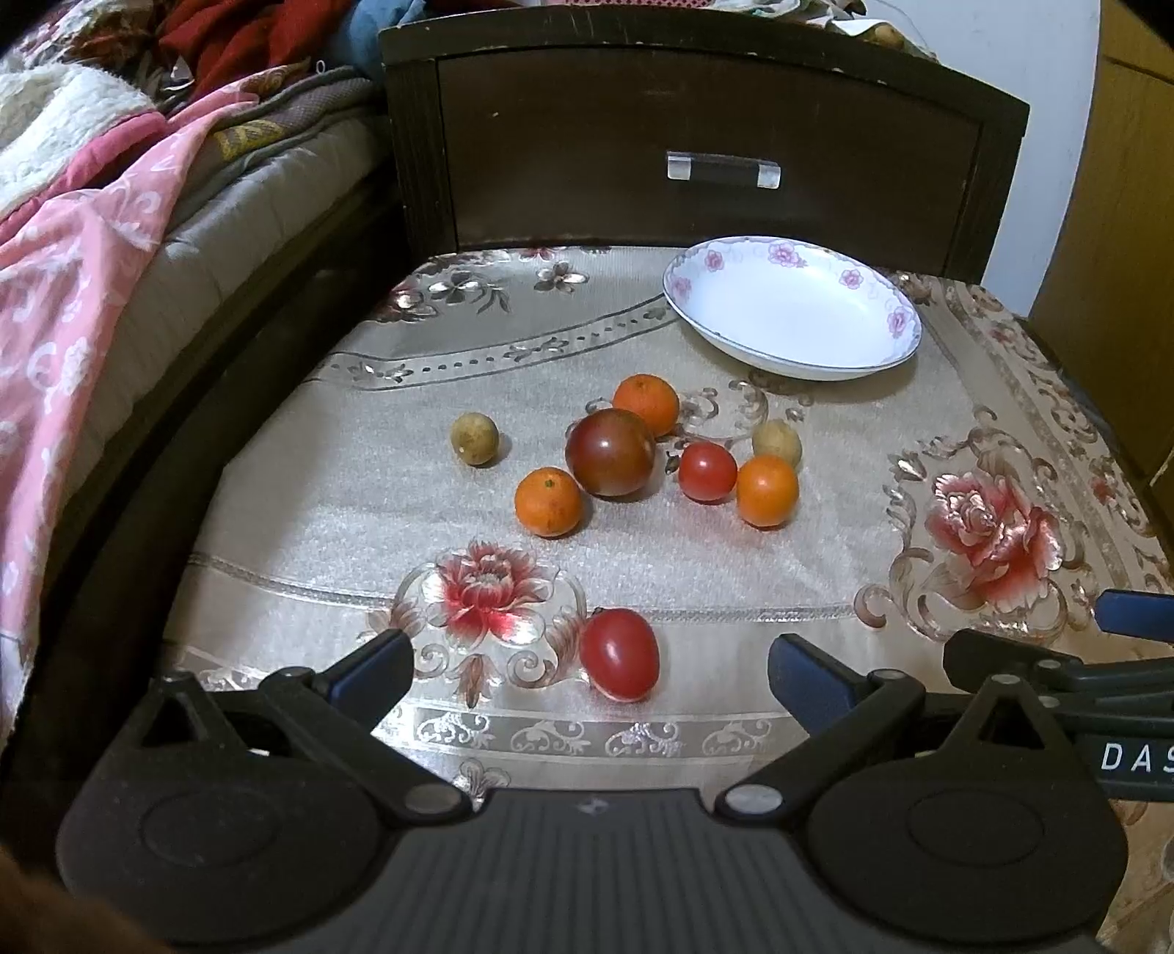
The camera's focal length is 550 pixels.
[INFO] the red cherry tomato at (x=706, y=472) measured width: 0.028 m
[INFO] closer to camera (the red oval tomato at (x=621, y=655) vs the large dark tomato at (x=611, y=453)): the red oval tomato
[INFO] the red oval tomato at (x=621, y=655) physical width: 0.029 m
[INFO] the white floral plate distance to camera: 0.359 m
